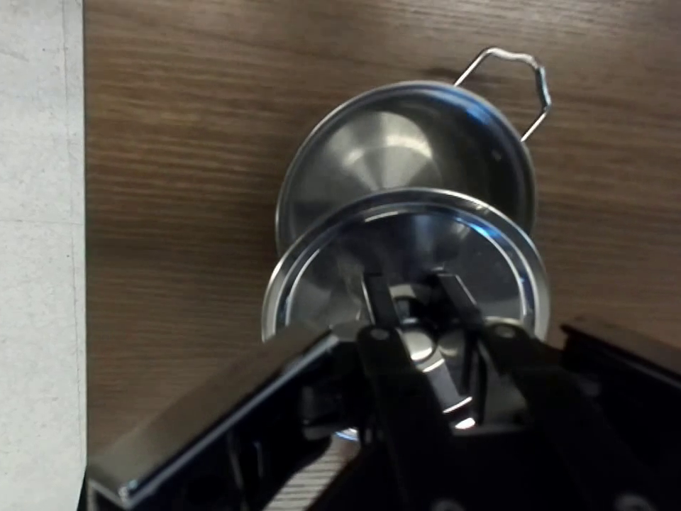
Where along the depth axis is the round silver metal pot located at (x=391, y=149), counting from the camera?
Its depth is about 8 inches.
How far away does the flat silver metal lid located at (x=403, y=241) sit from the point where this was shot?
Close to 7 inches.
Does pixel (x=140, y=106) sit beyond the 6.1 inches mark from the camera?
Yes
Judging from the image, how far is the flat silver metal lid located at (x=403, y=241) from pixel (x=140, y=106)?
It's about 4 inches.
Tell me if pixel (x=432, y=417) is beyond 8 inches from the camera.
No
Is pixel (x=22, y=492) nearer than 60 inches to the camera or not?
Yes
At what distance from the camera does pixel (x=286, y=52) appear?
About 8 inches.
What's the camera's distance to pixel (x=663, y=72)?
Approximately 9 inches.
